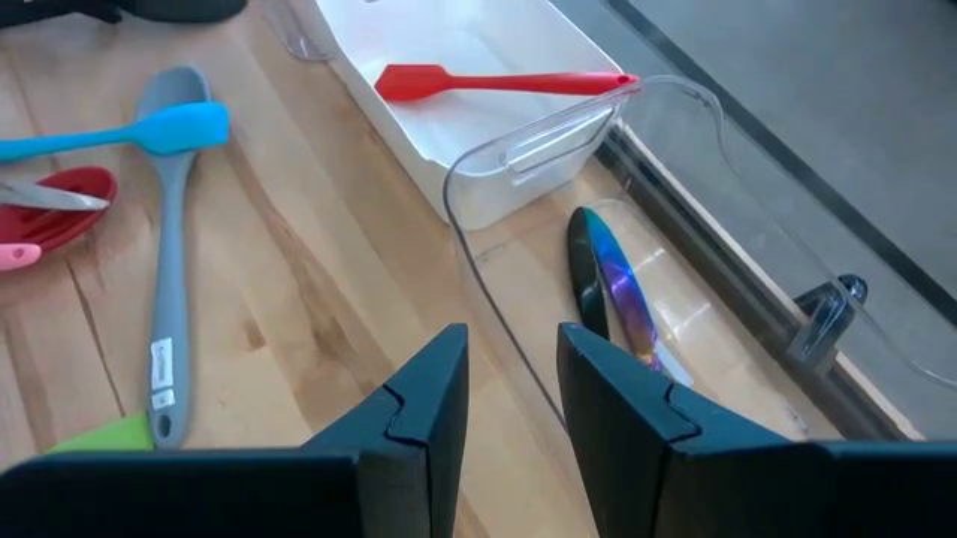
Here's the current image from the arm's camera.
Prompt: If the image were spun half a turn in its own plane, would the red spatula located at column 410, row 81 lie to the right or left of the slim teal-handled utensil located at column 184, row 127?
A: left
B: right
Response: A: left

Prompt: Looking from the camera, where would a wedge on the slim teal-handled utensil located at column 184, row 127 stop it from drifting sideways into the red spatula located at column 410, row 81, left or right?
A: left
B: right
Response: B: right

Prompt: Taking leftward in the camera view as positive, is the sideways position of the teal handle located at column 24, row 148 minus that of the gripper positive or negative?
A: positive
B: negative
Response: A: positive

